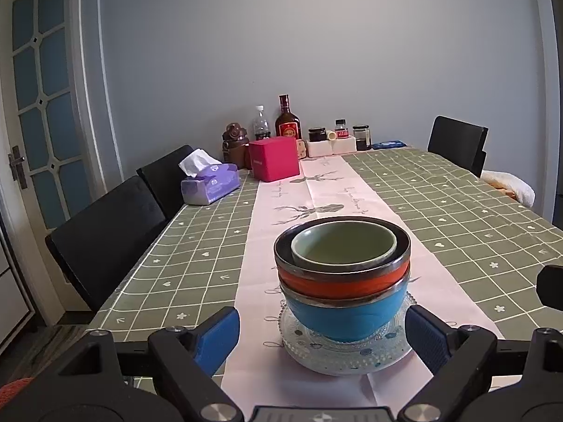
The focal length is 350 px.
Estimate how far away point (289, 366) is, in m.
0.34
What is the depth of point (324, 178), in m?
1.01
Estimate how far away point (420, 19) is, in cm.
126.3
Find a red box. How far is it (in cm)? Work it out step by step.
Location: (274, 158)
Edge pixels: (252, 162), (297, 155)
Span in the image = √((297 - 252)² + (162 - 155)²) = 46 px
Real span ≈ 14.9 cm
Distance from the camera = focal length · real span / span in the image = 350 · 14.9 / 46 = 113.4 cm
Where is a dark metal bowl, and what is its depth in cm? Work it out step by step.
Location: (282, 247)
Edge pixels: (274, 251), (410, 246)
Span in the image = √((410 - 274)² + (251 - 246)²) = 136 px
Real span ≈ 12.6 cm
Distance from the camera = focal length · real span / span in the image = 350 · 12.6 / 136 = 32.4 cm
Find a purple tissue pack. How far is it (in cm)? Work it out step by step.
Location: (215, 182)
Edge pixels: (202, 169), (218, 198)
Span in the image = √((218 - 202)² + (198 - 169)²) = 33 px
Real span ≈ 9.3 cm
Distance from the camera = focal length · real span / span in the image = 350 · 9.3 / 33 = 98.6 cm
